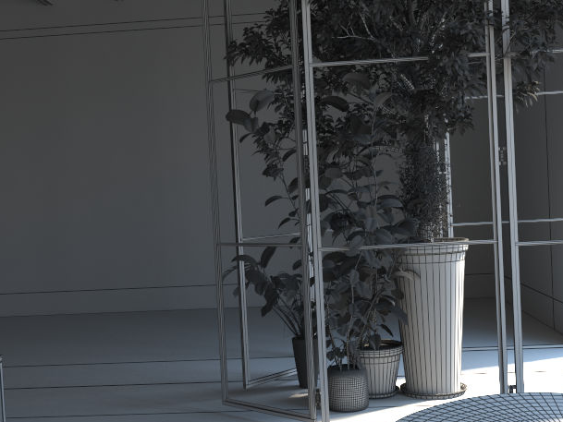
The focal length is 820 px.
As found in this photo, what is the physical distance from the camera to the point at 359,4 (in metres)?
4.94

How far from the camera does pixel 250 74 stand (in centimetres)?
526

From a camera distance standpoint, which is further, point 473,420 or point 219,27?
point 219,27

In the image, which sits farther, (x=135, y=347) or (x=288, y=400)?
(x=135, y=347)

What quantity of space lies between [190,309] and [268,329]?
7.07 ft

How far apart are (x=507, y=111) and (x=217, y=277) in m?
2.16

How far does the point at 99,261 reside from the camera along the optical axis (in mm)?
10996

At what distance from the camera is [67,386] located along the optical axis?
21.8 feet

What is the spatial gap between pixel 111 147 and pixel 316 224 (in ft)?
21.4

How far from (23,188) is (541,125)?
263 inches

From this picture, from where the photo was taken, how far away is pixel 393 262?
5.47m

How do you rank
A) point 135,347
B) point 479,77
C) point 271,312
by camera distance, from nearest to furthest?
1. point 479,77
2. point 135,347
3. point 271,312

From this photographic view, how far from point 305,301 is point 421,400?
1315 mm

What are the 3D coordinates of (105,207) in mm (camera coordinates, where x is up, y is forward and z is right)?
(49, 10975, -2365)

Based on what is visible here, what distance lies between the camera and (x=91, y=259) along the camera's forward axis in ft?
36.1

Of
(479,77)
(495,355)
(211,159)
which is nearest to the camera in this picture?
(479,77)

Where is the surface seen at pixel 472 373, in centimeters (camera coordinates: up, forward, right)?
(-128, 646, 150)

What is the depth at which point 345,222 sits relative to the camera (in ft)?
20.8

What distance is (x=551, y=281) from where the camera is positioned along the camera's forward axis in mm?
8247

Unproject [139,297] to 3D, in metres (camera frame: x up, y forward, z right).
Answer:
(-1.17, 10.98, -1.92)

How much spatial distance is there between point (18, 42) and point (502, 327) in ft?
27.2

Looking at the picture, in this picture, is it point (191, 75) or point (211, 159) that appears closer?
point (211, 159)

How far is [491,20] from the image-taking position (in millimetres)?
4838
